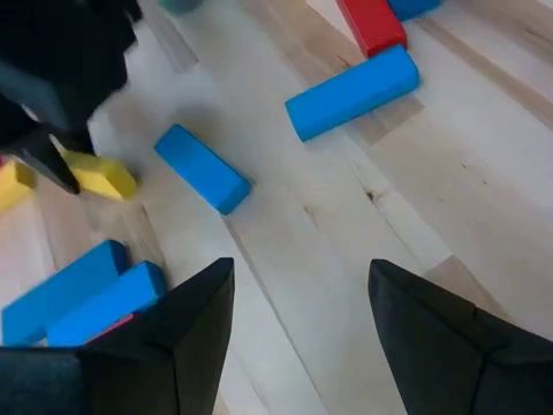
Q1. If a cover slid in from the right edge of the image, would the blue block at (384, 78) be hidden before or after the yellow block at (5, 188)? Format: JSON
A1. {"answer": "before"}

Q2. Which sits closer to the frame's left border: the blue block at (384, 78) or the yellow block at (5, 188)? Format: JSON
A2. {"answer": "the yellow block"}

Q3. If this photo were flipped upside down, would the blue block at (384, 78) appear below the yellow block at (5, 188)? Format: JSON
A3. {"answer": "yes"}

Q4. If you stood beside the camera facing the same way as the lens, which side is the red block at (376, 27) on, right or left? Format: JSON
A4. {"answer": "right"}

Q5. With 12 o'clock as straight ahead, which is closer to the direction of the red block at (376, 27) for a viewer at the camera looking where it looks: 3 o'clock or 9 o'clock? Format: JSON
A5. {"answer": "3 o'clock"}

